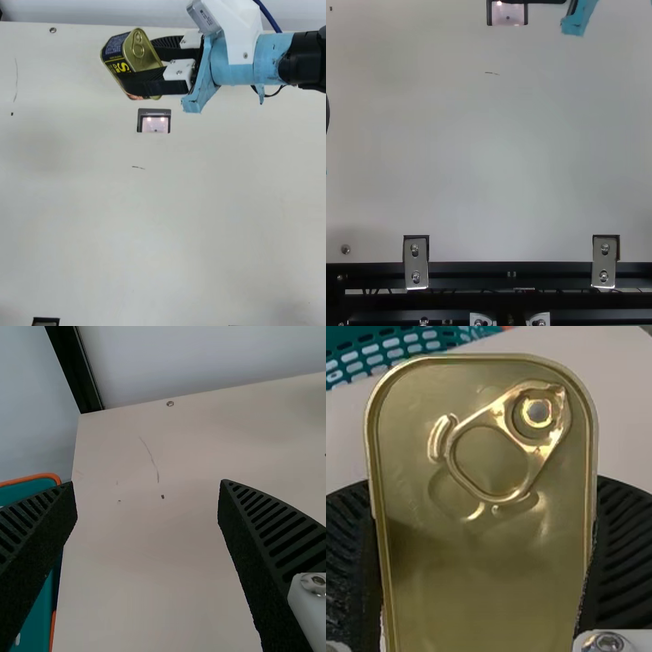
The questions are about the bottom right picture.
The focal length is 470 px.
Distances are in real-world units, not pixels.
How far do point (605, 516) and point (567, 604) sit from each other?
0.072 feet

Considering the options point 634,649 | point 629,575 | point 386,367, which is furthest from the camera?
point 386,367

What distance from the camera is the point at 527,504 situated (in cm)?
10.3

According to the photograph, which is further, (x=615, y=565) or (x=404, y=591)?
(x=404, y=591)

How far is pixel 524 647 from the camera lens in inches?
4.31

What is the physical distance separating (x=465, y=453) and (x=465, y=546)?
0.068ft

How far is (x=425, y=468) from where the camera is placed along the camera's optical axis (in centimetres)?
10.4

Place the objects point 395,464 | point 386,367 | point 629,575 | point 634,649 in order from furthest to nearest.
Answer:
1. point 386,367
2. point 395,464
3. point 629,575
4. point 634,649

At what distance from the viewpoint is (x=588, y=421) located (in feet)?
0.32

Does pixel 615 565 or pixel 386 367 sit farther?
pixel 386 367

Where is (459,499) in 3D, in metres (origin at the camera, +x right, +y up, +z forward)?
(-0.006, -0.002, 0.104)

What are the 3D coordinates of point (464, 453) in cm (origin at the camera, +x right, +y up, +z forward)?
(-0.5, 0.8, 10.2)

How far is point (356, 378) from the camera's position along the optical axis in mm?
753

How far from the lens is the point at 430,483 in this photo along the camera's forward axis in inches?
4.11

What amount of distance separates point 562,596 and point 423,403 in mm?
52

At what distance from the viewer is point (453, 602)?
11.0cm

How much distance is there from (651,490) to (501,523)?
254 mm

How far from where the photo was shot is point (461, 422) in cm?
10.1

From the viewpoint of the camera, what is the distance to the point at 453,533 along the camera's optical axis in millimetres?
106

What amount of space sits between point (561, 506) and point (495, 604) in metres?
0.03

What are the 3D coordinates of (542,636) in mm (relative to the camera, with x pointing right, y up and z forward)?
(12, -34, 108)

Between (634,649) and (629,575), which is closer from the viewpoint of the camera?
(634,649)

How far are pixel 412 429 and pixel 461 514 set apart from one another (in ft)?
0.07
